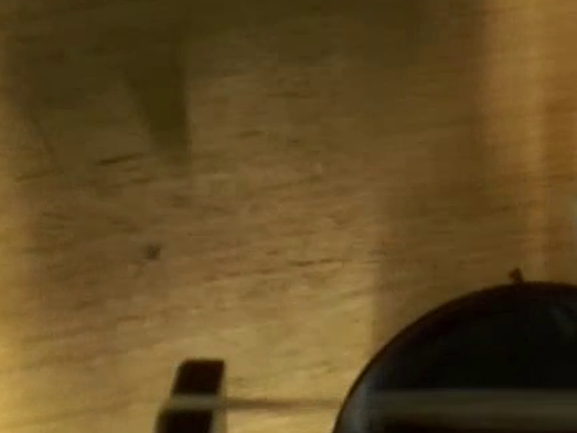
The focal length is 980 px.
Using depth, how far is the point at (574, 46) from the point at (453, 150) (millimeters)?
38 millimeters.

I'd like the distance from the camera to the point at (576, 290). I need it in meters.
0.257 meters.

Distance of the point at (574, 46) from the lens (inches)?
9.4 inches.

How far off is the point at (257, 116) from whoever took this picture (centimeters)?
23.9 centimeters.

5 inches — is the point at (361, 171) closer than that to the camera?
No.

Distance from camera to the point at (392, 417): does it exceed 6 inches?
Yes.

